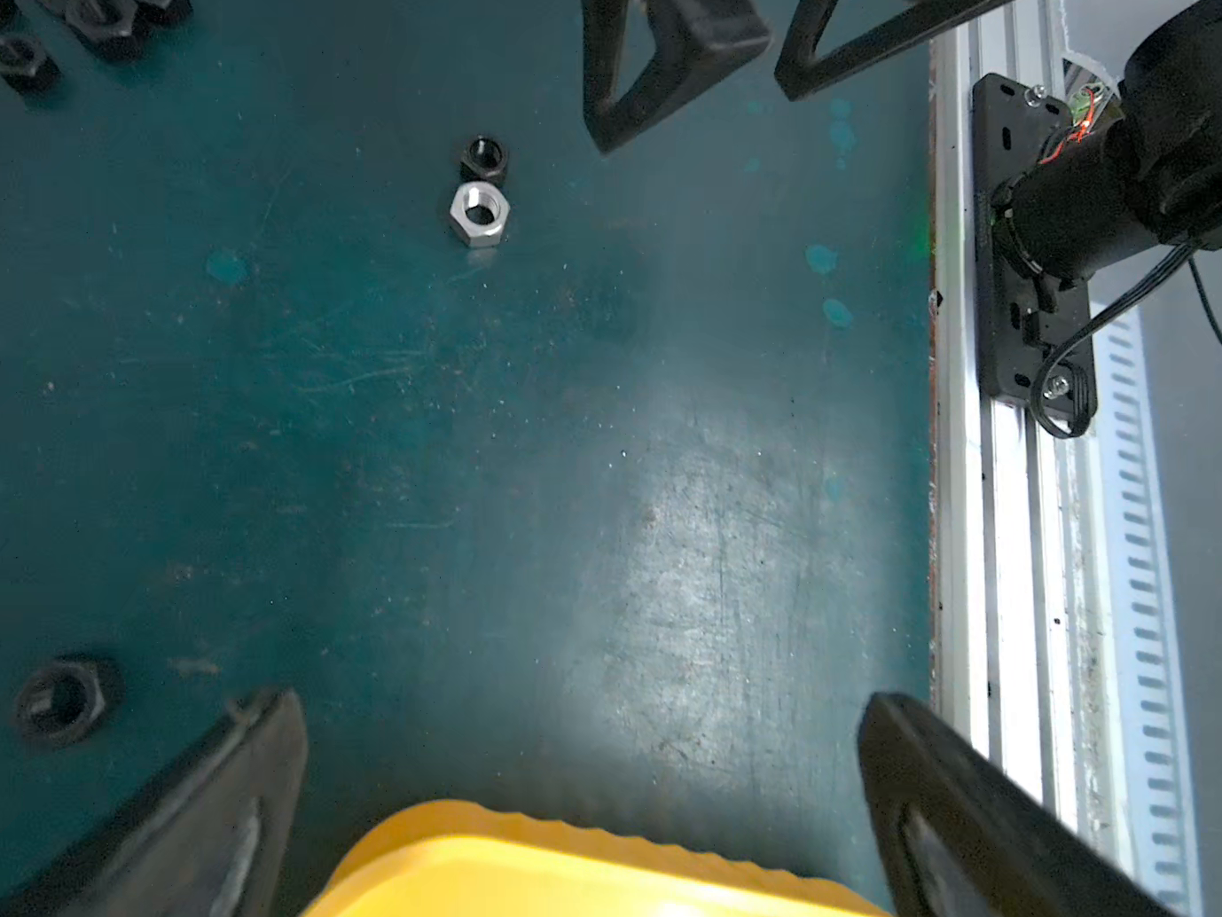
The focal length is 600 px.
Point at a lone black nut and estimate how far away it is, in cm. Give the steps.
Location: (65, 701)
Endpoints: (40, 669), (98, 728)
Apparent size = √((98 − 40)² + (728 − 669)²) = 83 px
Real size ≈ 2.5 cm
Distance = focal length × real size ÷ apparent size = 600 × 2.5 ÷ 83 = 18.1 cm
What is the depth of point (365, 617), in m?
0.219
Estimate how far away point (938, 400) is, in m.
0.310
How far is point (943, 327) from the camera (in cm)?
32.1
